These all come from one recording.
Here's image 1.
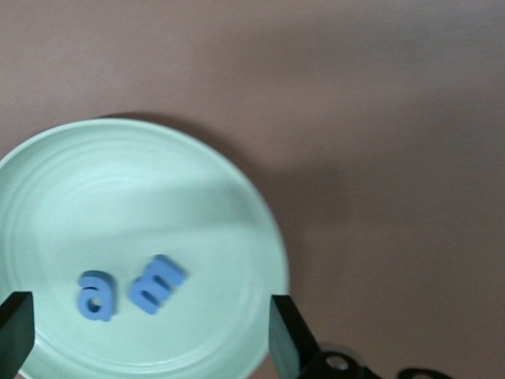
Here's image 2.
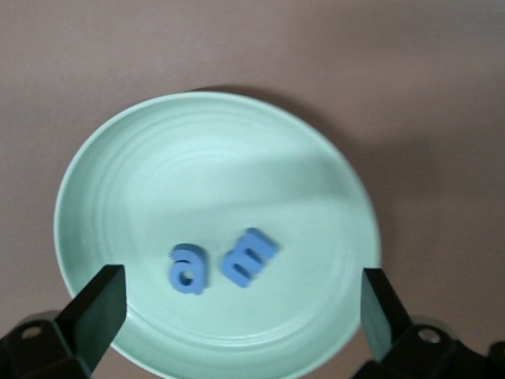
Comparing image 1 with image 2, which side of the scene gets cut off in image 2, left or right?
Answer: Right
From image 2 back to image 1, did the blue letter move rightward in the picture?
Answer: No
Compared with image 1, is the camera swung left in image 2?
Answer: Yes
